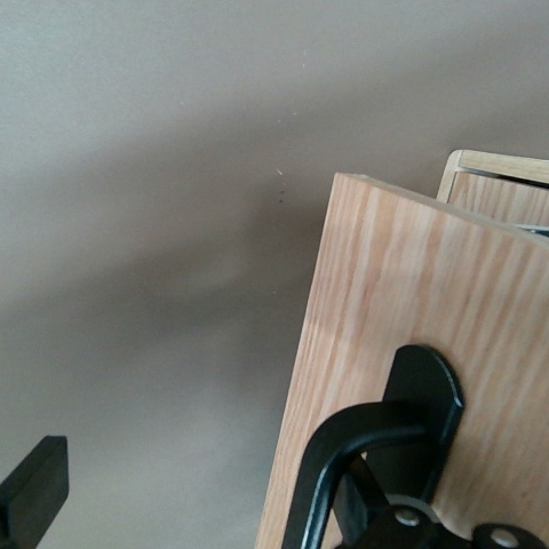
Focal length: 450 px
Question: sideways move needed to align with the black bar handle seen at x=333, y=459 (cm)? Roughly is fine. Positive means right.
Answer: 4

